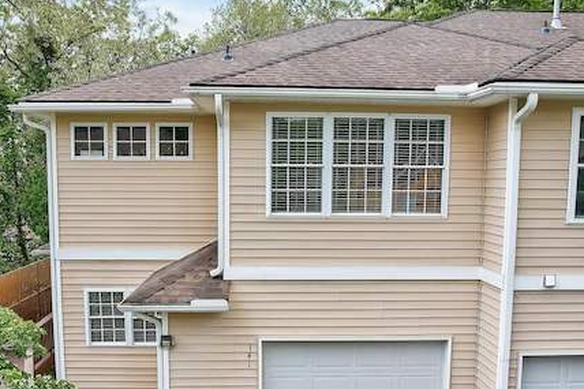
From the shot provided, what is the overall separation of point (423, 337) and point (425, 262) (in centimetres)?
108

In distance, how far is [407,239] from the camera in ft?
22.2

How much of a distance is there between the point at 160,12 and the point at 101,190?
13.7m

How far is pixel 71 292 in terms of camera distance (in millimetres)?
8470

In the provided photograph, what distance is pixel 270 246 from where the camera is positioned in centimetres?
663

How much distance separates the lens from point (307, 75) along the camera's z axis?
21.7ft

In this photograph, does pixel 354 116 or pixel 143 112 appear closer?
pixel 354 116

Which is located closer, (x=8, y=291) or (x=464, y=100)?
(x=464, y=100)

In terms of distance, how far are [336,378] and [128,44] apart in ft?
50.7

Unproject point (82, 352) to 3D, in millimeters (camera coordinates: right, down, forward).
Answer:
(-3886, 2934, 8504)

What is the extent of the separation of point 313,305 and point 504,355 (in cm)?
253

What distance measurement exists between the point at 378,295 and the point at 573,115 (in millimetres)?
3356

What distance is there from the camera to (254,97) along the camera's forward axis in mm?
6362

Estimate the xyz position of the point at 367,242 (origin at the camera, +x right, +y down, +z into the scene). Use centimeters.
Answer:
(105, 68, 671)

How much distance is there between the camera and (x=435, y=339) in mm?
6825

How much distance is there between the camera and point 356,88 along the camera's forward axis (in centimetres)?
635

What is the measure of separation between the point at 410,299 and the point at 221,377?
9.47 ft

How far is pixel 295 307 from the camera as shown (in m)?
6.67

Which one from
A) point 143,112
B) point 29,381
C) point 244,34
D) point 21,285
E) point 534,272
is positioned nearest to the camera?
point 29,381

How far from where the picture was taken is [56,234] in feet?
27.8

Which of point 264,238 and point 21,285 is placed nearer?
point 264,238

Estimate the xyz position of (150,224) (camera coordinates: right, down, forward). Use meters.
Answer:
(-2.58, 0.55, 8.62)

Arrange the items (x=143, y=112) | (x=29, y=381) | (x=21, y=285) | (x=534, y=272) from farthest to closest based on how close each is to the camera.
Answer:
(x=21, y=285), (x=143, y=112), (x=534, y=272), (x=29, y=381)
